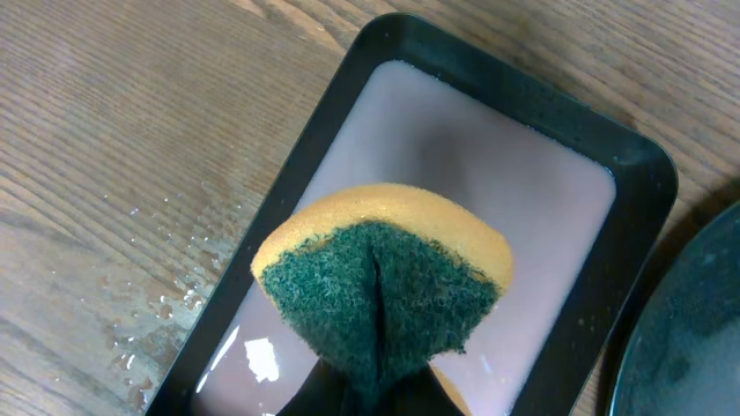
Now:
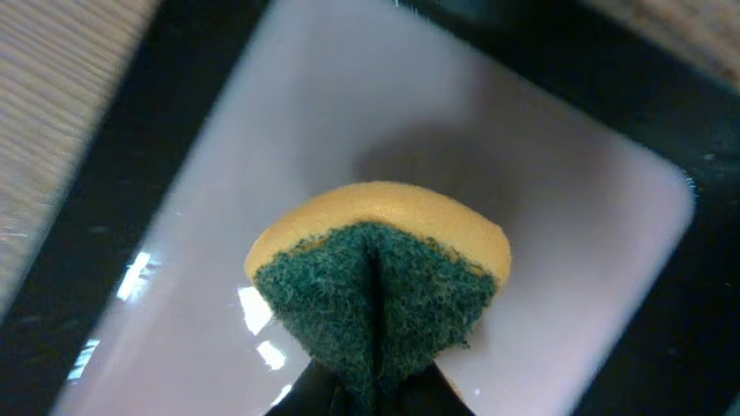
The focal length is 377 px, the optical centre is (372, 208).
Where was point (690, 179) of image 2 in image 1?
[610, 172]
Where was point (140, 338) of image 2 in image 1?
hidden
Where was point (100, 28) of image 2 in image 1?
[266, 96]
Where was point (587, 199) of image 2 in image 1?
[553, 186]
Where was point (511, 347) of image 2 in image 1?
[516, 278]
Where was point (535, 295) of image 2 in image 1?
[528, 245]
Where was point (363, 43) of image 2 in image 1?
[418, 102]
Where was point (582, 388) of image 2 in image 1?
[562, 304]
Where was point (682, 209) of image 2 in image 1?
[610, 191]
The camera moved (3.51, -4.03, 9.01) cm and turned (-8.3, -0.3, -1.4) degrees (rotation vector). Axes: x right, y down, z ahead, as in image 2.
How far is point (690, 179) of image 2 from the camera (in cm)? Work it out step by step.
Same point in image 1: (610, 172)
Lens distortion: small
Without the rotation = (610, 172) rotated by (8.3, 0.3, 1.4) degrees = (620, 122)
Shift in x = 620 − 690 = -70 px
Pixels from centre = 620 − 372 = 248 px
Depth = (focal length × move right − pixels from centre × move ahead) / shift = (377 × 3.51 − 248 × 9.01) / (-70) = (1323.27 − 2234.48) / (-70) = -911.21 / (-70) = 13.0 cm
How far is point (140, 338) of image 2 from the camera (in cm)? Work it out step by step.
Same point in image 1: hidden, so can't triangulate
Estimated depth ≈ 14.1 cm
